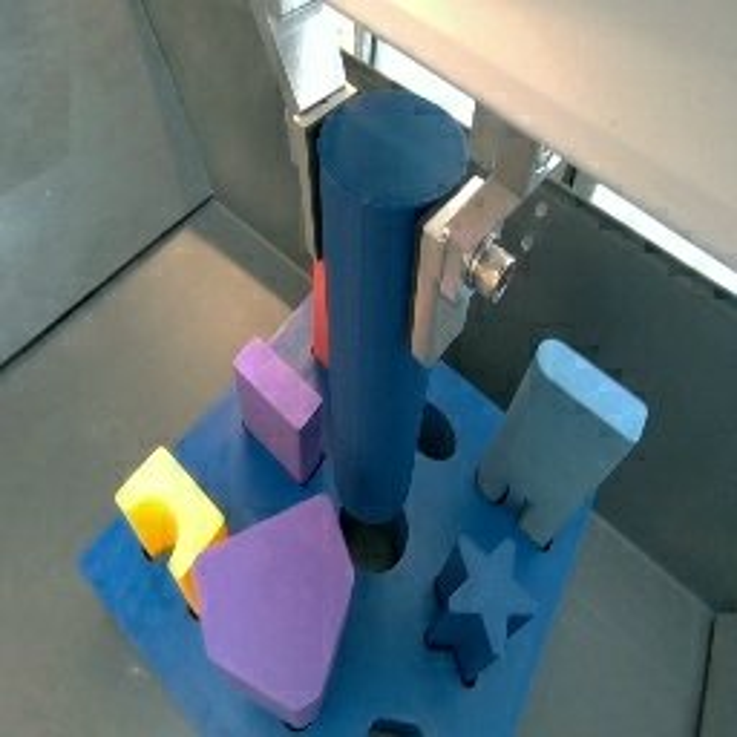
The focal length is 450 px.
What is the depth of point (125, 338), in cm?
37.8
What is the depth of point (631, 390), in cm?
30.0
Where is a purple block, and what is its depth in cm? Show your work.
Location: (274, 597)
Edge pixels: (205, 644), (350, 598)
Size in pixels = √((350 - 205)² + (644 - 598)²) = 152 px
Actual size ≈ 4.9 cm
Depth = focal length × actual size / size in pixels = 450 × 4.9 / 152 = 14.5 cm
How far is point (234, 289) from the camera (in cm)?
41.3
